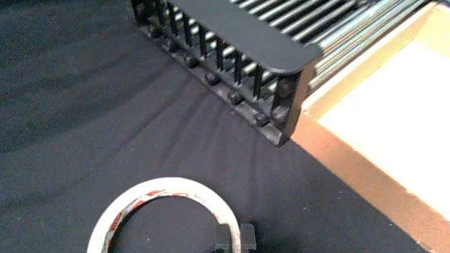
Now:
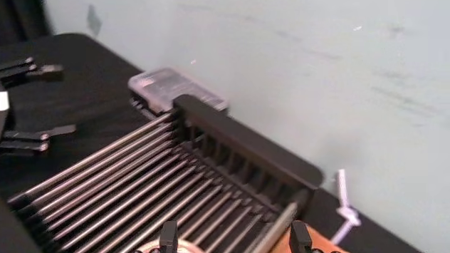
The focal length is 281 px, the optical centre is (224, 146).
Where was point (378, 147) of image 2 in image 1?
out of view
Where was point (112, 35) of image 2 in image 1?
out of view
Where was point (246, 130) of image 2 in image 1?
out of view
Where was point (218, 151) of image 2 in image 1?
out of view
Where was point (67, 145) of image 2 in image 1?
out of view
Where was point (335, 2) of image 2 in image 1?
out of view
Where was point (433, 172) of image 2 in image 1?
out of view
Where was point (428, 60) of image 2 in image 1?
out of view
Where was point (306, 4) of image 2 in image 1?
out of view
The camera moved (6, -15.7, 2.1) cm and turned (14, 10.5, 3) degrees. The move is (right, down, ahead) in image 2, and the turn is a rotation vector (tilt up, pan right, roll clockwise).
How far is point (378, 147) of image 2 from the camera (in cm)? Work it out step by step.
Same point in image 1: out of view, so can't triangulate
Depth ≈ 32.3 cm
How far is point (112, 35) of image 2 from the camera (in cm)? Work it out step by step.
Same point in image 1: out of view, so can't triangulate
Depth ≈ 63.7 cm
